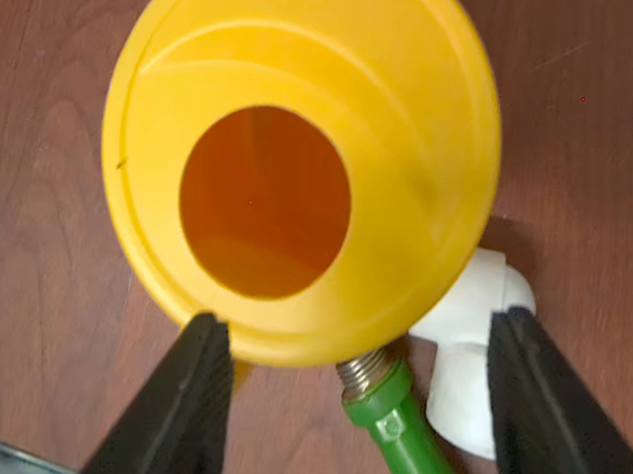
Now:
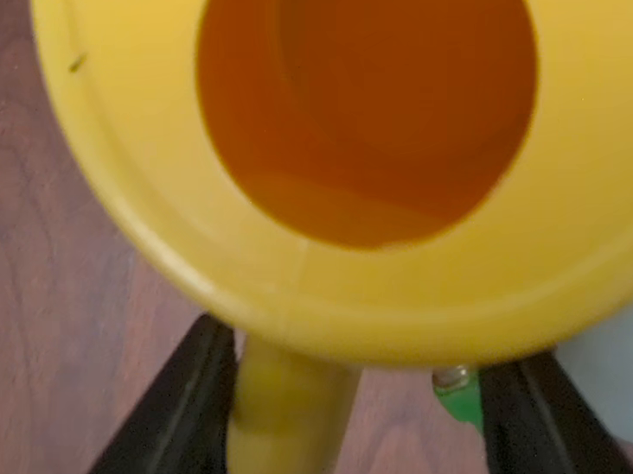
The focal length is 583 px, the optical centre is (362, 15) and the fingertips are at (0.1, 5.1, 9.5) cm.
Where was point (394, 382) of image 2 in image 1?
[316, 395]
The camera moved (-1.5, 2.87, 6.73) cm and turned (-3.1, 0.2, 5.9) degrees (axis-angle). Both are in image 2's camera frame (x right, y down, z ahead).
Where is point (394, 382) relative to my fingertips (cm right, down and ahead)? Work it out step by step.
Same point in image 1: (316, 395)
Lens distortion: small, but non-square pixels can throw off triangulation
Depth by eye ≈ 16.9 cm
Right of the camera ≈ 0.9 cm
Down from the camera ≈ 9.9 cm
From the fingertips = (right, down, depth) − fingertips = (0.9, 9.9, 16.9) − (0.1, 5.1, 9.5) = (0.8, 4.8, 7.4) cm
Between the fingers? no
